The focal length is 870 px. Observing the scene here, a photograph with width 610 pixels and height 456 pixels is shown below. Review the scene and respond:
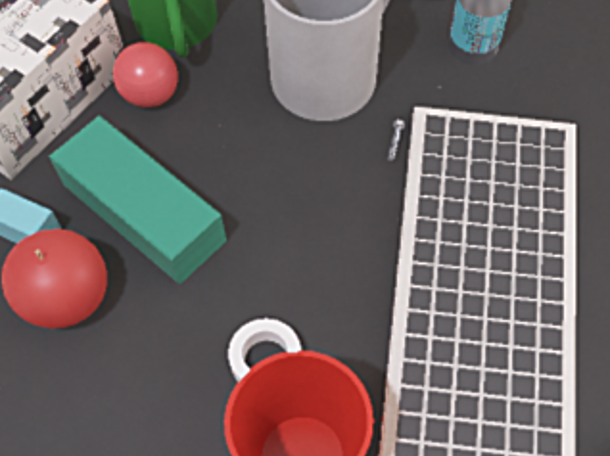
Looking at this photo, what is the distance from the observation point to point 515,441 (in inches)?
22.44

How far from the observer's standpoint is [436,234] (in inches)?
25.39

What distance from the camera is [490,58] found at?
2.424ft

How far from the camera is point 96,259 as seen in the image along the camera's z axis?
60.9 cm

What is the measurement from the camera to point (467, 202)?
66.1cm

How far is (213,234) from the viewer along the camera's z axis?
63.9 centimetres

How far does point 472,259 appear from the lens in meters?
0.635

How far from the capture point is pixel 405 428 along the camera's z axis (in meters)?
0.576

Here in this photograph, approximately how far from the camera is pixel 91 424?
600mm

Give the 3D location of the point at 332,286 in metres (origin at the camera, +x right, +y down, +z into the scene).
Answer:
(0.021, 0.044, 0.645)
